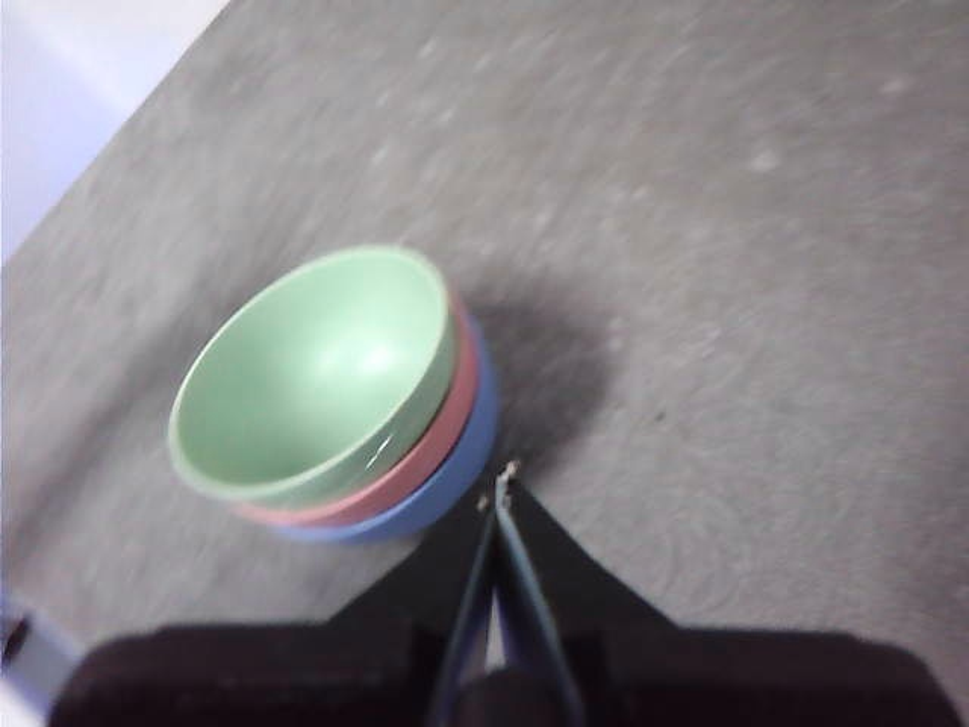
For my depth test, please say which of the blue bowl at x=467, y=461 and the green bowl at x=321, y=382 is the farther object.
green bowl
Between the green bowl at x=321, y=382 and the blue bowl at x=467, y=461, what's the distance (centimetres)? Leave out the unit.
12.5
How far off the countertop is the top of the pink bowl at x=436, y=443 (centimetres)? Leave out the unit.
9.4
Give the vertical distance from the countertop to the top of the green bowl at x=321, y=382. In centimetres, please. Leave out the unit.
11.7
